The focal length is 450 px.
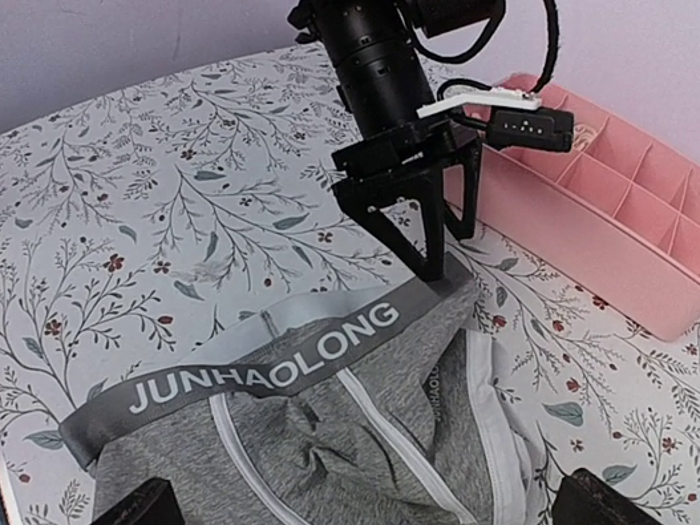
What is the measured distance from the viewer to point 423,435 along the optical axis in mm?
240

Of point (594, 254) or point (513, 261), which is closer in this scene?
point (594, 254)

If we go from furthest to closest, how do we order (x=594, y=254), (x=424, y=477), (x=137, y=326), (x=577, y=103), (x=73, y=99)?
(x=73, y=99), (x=577, y=103), (x=594, y=254), (x=137, y=326), (x=424, y=477)

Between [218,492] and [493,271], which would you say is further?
[493,271]

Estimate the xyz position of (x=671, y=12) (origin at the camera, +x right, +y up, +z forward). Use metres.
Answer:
(0.363, 0.288, 0.370)

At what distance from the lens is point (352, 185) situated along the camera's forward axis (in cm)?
27.2

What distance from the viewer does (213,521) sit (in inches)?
8.63

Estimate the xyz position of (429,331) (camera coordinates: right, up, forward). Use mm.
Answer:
(50, -44, 281)

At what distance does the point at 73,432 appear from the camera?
0.229m

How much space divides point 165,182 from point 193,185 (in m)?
0.031

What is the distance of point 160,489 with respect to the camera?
87 millimetres

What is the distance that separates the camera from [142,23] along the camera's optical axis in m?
0.577

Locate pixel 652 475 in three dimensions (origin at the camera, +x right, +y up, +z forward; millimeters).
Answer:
(220, -154, 252)

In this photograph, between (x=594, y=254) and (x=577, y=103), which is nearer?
(x=594, y=254)

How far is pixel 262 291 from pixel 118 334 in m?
0.116

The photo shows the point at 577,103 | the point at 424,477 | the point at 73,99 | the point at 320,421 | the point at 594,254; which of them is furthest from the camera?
the point at 73,99

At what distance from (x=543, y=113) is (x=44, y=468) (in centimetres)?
38.2

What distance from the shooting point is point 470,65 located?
0.655m

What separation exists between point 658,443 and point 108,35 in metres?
0.820

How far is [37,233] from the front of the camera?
365 millimetres

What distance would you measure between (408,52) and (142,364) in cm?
27.6

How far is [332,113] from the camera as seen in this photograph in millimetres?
541

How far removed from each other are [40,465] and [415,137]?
1.029ft
